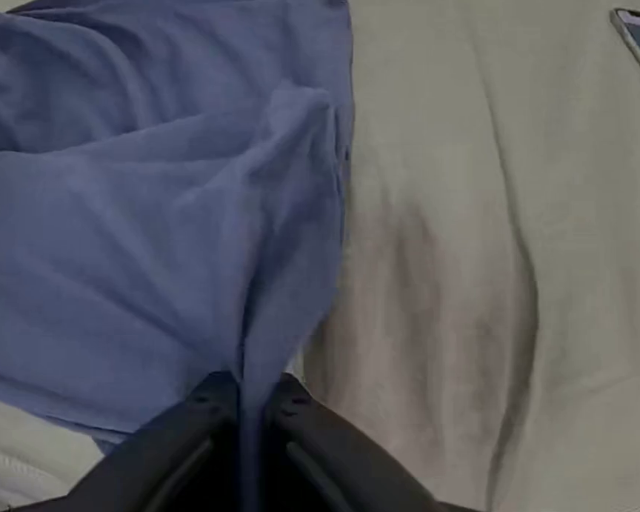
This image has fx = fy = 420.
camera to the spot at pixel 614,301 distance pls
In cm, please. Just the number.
17.0
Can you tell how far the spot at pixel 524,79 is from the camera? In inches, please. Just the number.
8.8
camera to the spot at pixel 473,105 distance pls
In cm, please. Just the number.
21.5
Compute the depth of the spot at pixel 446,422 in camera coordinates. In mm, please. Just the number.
158
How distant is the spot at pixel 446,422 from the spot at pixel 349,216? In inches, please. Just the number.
3.9
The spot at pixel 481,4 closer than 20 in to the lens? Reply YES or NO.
YES
